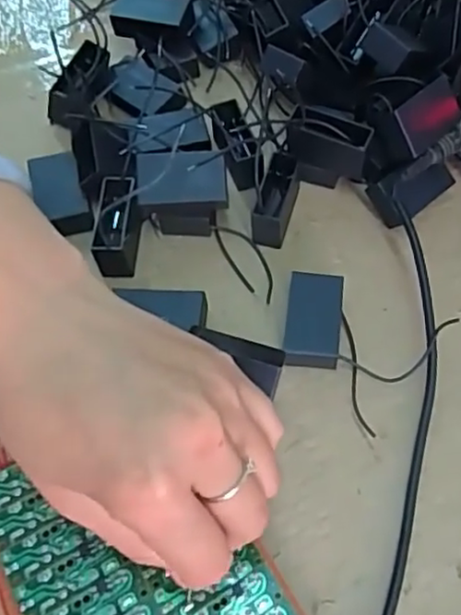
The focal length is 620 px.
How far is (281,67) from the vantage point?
1.217 ft

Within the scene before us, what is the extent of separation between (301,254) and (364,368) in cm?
8.0

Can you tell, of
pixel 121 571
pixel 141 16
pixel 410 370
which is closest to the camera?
pixel 121 571

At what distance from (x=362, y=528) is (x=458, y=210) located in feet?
0.65

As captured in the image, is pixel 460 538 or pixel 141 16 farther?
pixel 141 16

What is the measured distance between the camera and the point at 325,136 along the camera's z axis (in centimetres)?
33.6

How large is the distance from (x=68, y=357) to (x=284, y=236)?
0.18 meters

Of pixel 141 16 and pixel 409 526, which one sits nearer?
pixel 409 526

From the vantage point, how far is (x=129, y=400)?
0.21 meters

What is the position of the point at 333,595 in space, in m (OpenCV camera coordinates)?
(0.046, 0.124, 0.270)

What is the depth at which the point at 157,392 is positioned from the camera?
0.681ft

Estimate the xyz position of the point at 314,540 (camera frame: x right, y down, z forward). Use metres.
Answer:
(0.040, 0.106, 0.283)

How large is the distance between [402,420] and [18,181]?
206 millimetres

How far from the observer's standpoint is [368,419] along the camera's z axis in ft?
1.01

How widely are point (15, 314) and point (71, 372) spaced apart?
0.03 metres

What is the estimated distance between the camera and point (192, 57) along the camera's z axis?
1.358 ft

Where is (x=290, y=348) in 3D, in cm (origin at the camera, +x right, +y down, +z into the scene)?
(3.1, 2.0, 30.7)

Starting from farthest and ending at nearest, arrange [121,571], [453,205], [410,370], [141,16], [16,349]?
[141,16], [453,205], [410,370], [121,571], [16,349]

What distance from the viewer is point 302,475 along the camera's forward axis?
29.7cm

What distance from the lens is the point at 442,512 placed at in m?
0.28

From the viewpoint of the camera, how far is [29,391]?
0.701 feet

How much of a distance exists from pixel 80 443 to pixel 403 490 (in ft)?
0.53

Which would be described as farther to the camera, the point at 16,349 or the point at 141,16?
the point at 141,16
